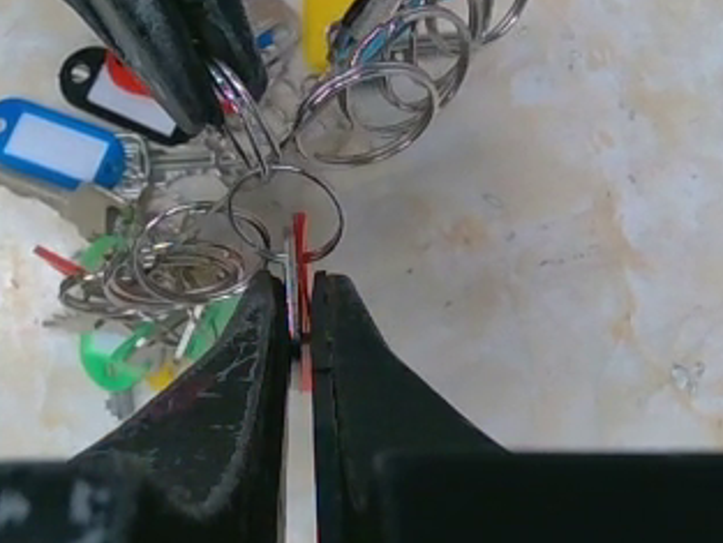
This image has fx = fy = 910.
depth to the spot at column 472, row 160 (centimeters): 30.2
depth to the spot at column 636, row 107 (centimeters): 31.0
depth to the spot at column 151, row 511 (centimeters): 3.4
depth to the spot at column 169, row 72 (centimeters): 12.4
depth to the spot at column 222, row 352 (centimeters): 10.7
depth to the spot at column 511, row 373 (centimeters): 30.2
